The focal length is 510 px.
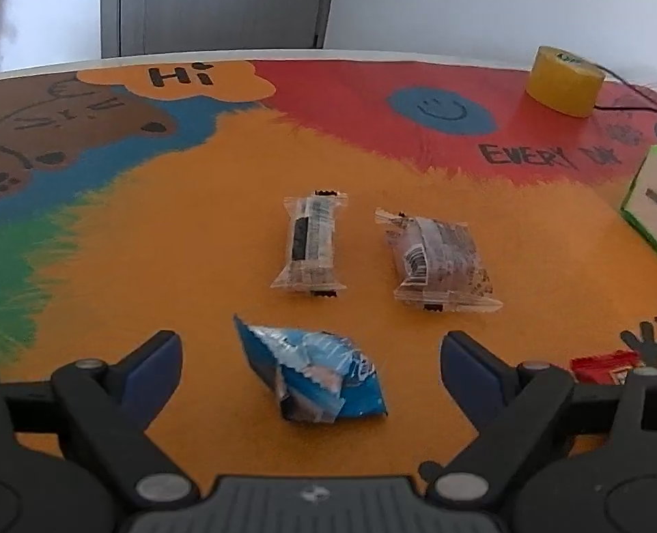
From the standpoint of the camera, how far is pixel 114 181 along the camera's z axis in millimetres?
265

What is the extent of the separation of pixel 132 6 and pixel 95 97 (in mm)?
1490

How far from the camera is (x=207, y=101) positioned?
35.1cm

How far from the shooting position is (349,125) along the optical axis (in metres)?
0.35

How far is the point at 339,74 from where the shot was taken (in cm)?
42.7

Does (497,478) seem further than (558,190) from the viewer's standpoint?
No

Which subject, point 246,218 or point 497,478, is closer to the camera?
point 497,478

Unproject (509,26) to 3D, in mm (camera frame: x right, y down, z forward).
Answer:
(412, -528, 997)

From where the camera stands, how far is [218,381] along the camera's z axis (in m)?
0.19

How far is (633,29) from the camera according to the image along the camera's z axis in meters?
0.71

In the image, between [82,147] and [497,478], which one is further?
[82,147]

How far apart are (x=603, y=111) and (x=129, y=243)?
20.04 inches

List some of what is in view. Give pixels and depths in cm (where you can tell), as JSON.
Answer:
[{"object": "clear bar packet", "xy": [312, 243]}, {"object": "table", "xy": [181, 205], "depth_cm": 26.0}, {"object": "yellow tape roll", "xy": [563, 80], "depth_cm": 44.6}, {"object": "clear brown snack packet", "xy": [437, 260]}, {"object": "blue snack packet", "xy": [315, 371], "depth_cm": 15.7}]

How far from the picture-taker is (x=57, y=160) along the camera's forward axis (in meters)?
0.27

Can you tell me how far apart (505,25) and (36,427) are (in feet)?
3.87

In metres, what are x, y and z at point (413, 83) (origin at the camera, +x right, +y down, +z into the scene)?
(0.078, -0.165, 0.439)

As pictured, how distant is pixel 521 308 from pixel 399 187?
0.11 meters

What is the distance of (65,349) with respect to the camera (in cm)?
18.2
